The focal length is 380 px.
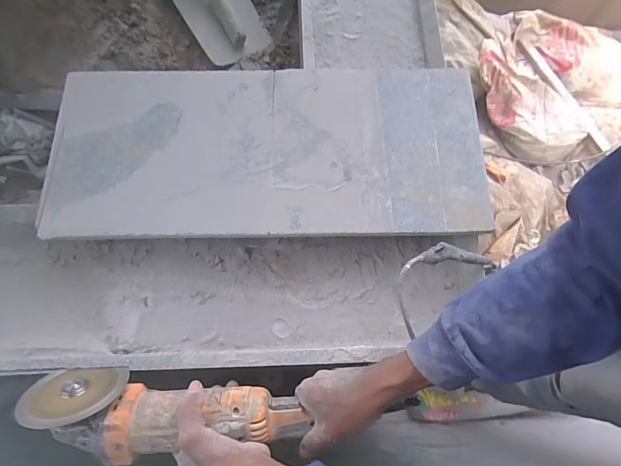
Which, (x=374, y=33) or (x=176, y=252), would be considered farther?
(x=374, y=33)

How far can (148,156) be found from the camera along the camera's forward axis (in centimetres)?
51.5

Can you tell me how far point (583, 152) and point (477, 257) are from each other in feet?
4.12

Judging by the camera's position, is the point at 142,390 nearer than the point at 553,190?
Yes

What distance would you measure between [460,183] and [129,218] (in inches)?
17.24

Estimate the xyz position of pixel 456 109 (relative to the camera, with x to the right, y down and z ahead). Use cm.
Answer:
(21.0, -17.7, 54.7)

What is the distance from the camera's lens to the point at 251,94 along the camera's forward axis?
549mm

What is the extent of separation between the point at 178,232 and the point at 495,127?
4.395 feet

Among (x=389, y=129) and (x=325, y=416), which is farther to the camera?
(x=389, y=129)

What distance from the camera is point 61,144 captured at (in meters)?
0.52

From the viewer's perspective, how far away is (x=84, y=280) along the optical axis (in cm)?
53.0

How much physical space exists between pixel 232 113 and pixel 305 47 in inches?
7.06

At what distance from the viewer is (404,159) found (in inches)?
20.62

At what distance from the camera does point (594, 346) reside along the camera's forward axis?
320 mm

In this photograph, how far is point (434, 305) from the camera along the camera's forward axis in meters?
0.52

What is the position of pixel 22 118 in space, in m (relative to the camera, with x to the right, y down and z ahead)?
(-0.505, -0.200, 0.666)

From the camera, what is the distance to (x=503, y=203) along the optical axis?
1.30 metres

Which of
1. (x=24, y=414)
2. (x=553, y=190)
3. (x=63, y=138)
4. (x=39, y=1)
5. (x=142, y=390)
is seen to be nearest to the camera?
(x=24, y=414)

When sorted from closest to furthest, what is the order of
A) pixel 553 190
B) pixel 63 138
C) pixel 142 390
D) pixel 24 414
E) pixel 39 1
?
pixel 24 414, pixel 142 390, pixel 63 138, pixel 39 1, pixel 553 190

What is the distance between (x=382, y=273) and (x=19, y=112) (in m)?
0.68

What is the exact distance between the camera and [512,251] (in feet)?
4.01

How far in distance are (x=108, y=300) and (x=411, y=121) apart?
0.49 metres

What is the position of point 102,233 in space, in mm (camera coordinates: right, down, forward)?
(-267, 1, 488)
